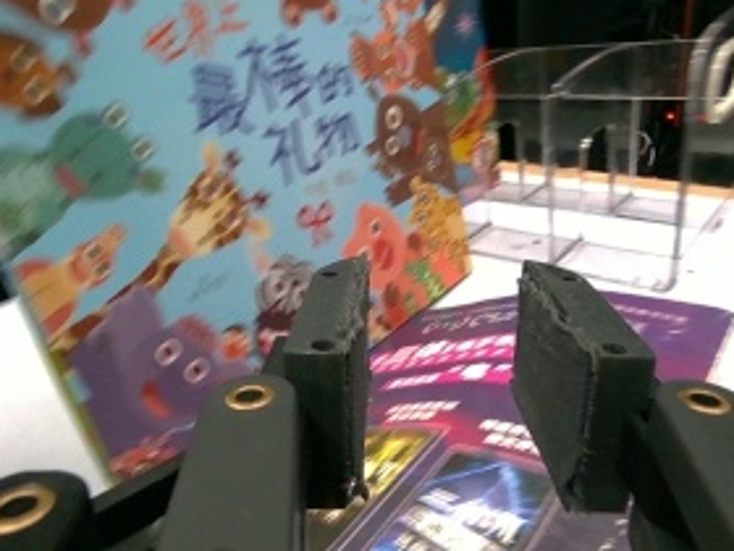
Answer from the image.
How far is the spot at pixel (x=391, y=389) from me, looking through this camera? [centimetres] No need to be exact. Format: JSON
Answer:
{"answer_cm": 25}
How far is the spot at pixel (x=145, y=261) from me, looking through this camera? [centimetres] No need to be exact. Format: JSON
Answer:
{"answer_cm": 25}
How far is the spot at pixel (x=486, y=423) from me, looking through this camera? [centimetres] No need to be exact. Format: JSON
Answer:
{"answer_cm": 21}
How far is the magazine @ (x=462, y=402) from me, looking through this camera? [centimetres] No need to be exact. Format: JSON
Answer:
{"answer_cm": 22}
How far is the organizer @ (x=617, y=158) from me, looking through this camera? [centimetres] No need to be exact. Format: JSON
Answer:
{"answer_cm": 44}
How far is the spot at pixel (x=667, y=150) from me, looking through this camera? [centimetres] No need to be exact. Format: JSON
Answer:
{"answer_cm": 189}
